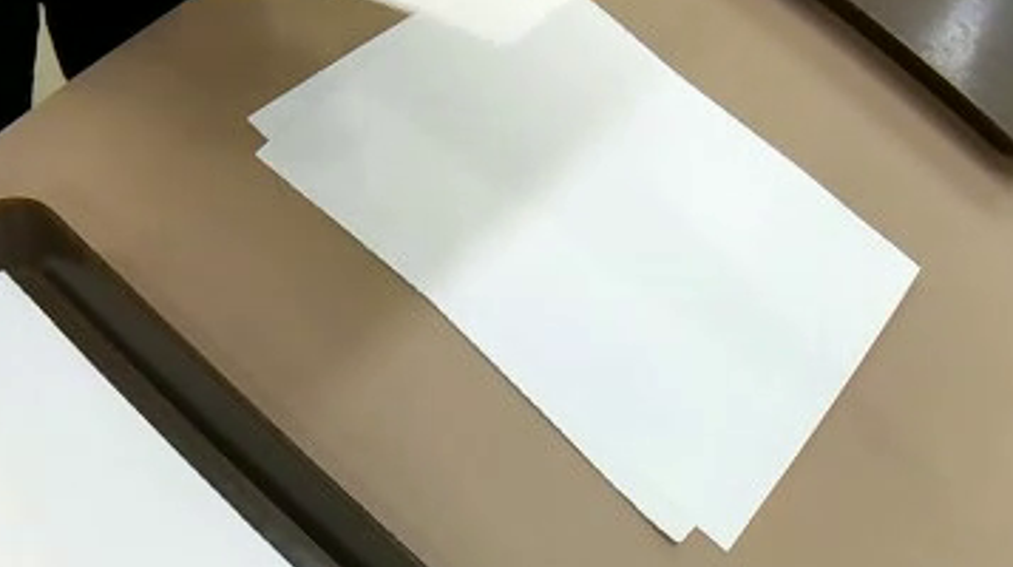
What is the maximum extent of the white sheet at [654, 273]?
It comes to about 30.6 cm.
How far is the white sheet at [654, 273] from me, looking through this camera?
The depth is 50.3 cm.
